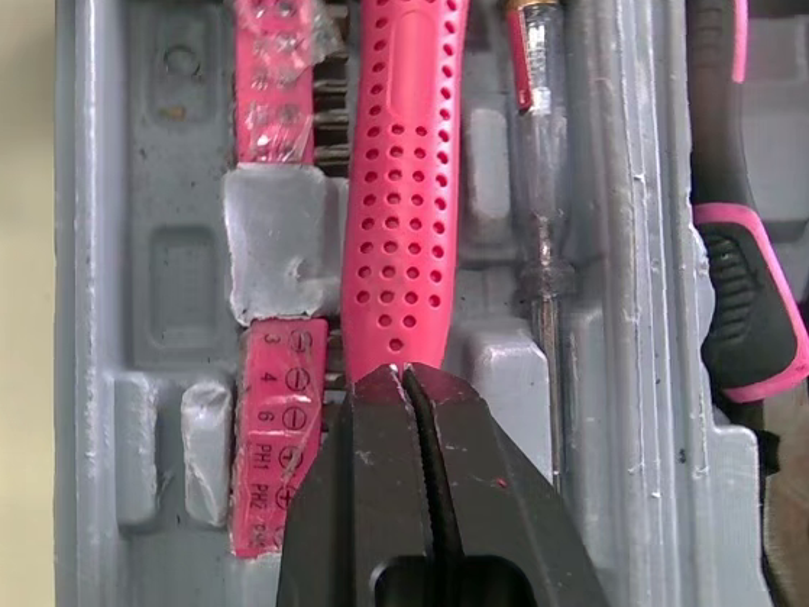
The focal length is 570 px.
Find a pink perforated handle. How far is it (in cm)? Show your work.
Location: (401, 228)
Endpoints: (350, 182), (456, 187)
Size in the image = sqrt((456 - 350)^2 + (187 - 182)^2) = 106 px
Actual size ≈ 2.1 cm
Distance = focal length * actual size / size in the image = 570 * 2.1 / 106 = 11.3 cm
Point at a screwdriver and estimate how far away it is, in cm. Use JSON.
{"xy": [533, 9], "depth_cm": 12.1}
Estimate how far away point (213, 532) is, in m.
0.117
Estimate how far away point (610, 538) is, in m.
0.115
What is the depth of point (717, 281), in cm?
12.1
